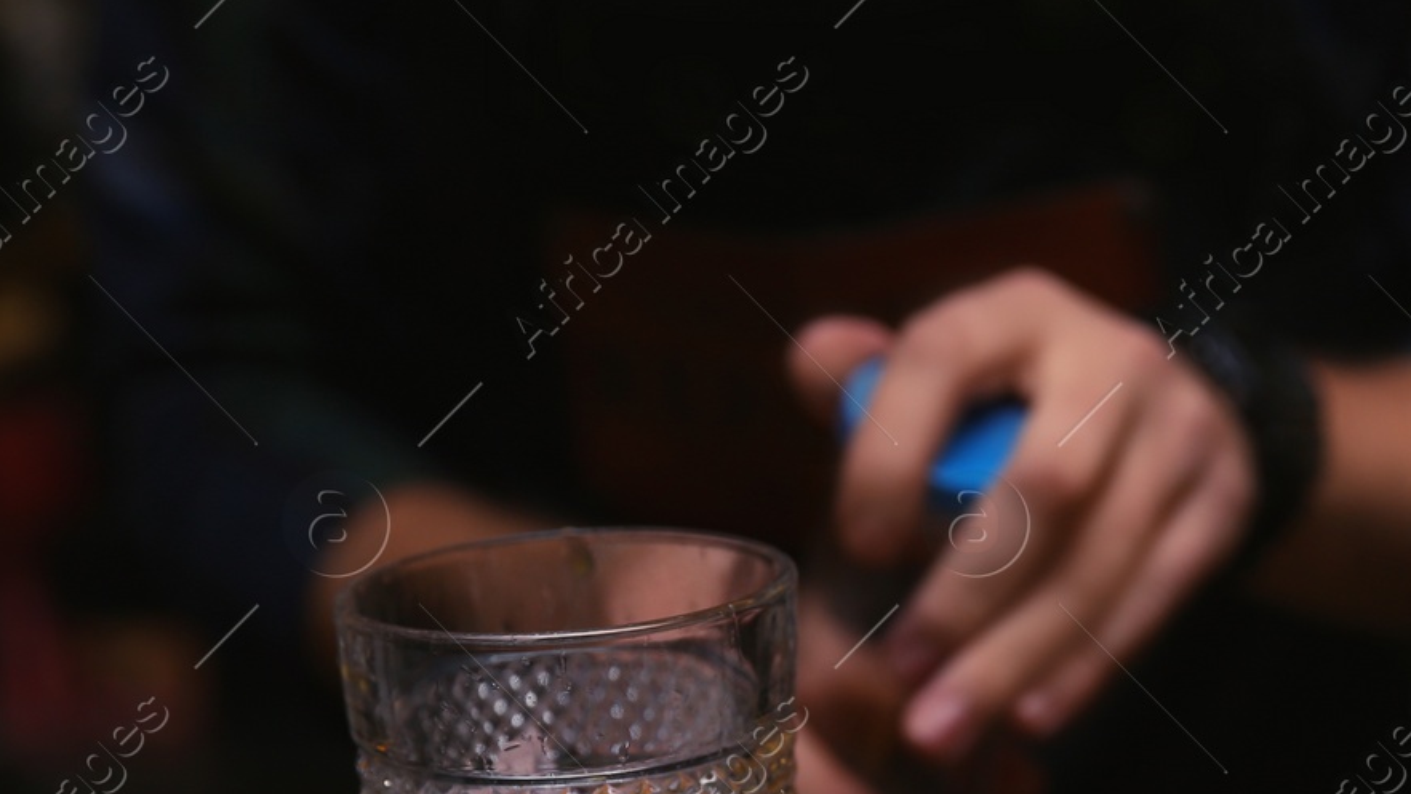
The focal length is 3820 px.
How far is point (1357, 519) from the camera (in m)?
0.949
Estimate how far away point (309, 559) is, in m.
1.037
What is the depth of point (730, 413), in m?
0.958
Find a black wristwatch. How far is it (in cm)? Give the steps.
Location: (1269, 429)
Edges: (1251, 336), (1282, 533)
Apparent size = √((1282 - 1251)² + (533 - 336)²) = 199 px
Physical size ≈ 4.6 cm
Depth = focal length × physical size / apparent size = 3820 × 4.6 / 199 = 88.3 cm
